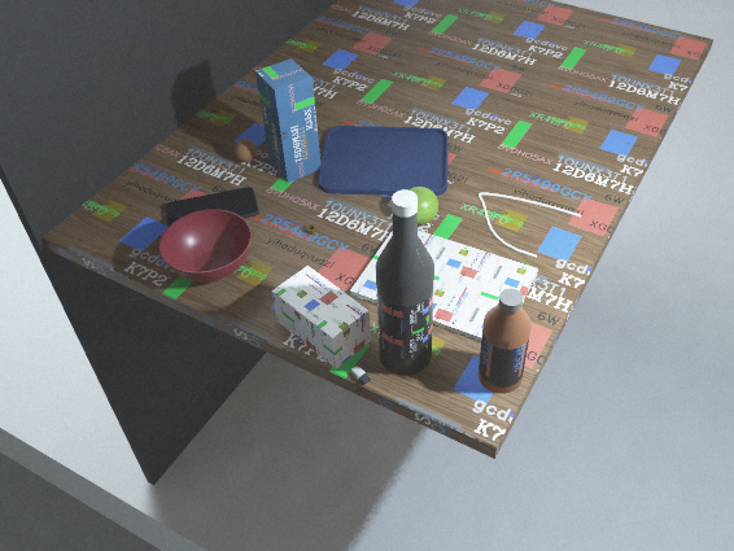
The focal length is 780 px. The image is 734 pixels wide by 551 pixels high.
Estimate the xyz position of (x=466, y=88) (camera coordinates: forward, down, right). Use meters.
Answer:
(1.603, -0.387, 0.206)

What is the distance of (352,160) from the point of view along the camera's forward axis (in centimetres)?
144.9

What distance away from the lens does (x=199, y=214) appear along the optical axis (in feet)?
4.218

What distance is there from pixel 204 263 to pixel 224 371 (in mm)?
821

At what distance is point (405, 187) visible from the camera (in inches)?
54.74

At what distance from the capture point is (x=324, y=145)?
1.468m

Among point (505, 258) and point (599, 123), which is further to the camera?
point (599, 123)

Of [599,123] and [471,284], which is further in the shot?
[599,123]

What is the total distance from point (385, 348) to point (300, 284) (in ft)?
0.534

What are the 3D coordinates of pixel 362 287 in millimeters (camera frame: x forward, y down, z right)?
(1218, 18, -7)

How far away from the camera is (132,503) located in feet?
6.267

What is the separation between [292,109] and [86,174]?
15.02 inches

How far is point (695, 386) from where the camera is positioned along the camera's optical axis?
2.068 meters

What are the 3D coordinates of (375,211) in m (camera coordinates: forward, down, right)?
(1.353, -0.110, 0.015)

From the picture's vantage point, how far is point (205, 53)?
1531mm

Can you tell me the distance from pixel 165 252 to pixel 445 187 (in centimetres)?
49.0

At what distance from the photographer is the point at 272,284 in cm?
124.4

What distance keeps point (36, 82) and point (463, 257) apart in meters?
0.716

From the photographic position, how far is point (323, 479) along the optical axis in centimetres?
193.2

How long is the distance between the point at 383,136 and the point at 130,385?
0.770m
